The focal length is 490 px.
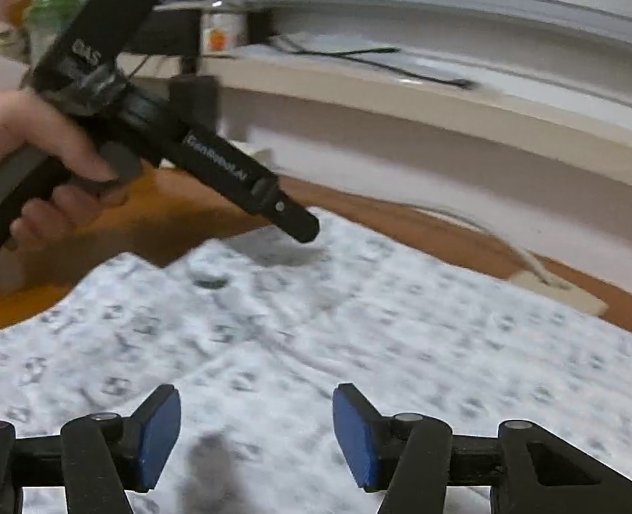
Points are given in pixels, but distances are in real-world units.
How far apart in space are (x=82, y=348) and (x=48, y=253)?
0.481ft

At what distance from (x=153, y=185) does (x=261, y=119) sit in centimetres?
16.0

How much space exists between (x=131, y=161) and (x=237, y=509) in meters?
0.193

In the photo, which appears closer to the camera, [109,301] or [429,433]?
[429,433]

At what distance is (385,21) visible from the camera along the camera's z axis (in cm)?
51.1

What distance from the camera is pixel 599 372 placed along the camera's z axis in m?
0.207

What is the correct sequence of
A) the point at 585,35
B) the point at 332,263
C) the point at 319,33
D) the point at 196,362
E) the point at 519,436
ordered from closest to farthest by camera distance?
the point at 519,436
the point at 196,362
the point at 332,263
the point at 585,35
the point at 319,33

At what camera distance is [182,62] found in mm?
523

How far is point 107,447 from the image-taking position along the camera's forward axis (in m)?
0.082

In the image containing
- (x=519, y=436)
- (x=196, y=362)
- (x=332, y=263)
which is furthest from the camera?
(x=332, y=263)

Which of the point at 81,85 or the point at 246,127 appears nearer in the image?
the point at 81,85

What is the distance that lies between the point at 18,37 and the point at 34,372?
0.760m

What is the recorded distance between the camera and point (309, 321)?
217 millimetres

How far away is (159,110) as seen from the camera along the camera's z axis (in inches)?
9.20

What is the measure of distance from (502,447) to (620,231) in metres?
0.336

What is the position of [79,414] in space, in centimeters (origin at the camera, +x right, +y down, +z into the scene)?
(-8.6, 5.8, 16.1)

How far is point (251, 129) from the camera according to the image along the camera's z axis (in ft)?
1.866

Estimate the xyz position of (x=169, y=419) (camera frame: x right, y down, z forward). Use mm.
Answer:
(-36, 41, 116)

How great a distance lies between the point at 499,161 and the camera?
401mm

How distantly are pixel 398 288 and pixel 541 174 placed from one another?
19.6 cm

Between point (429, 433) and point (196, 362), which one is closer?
point (429, 433)

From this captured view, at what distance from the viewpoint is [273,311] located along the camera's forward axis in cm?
21.7

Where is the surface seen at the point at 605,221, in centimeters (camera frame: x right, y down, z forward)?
(23.4, -3.0, 35.1)
